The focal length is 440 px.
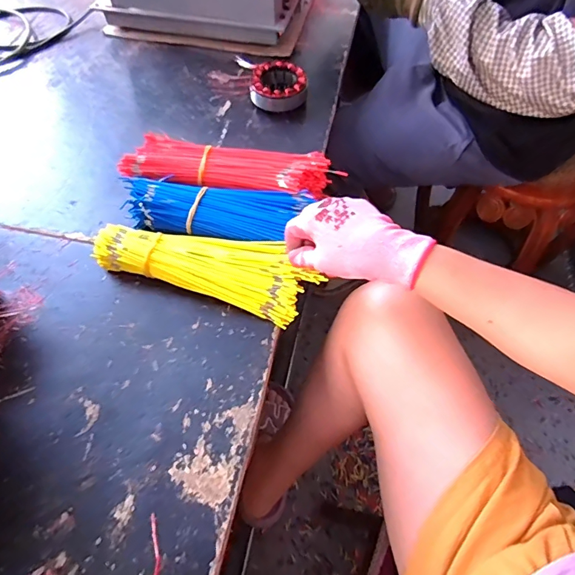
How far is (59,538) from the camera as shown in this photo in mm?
381

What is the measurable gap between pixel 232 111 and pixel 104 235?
0.30 meters

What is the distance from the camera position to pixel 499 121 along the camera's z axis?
72.4 centimetres

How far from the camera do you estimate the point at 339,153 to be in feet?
2.46

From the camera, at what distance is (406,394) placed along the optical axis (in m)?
0.48

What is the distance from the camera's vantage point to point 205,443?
1.379 feet

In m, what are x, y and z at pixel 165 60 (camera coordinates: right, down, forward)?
(-0.210, -0.391, 0.754)

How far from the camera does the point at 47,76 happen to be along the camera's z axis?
729 millimetres

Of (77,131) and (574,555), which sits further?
(77,131)

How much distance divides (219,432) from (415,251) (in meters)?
0.25

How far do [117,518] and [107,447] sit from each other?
6.6 cm

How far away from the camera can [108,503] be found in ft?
1.29

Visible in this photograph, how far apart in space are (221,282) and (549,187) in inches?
27.35

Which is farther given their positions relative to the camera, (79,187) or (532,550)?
(79,187)

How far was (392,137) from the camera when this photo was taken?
2.309 ft

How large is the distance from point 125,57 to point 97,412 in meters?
0.62

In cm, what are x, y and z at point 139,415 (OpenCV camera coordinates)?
(-14.8, 12.8, 43.8)

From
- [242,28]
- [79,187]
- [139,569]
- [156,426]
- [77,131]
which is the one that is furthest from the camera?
[242,28]

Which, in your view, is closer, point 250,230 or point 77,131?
point 250,230

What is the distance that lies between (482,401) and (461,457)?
0.06 m

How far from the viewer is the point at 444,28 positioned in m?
0.62

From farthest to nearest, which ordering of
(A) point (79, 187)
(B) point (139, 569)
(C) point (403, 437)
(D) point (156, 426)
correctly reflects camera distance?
(A) point (79, 187) → (C) point (403, 437) → (D) point (156, 426) → (B) point (139, 569)

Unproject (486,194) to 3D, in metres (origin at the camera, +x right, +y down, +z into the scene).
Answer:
(0.389, -0.182, 0.858)
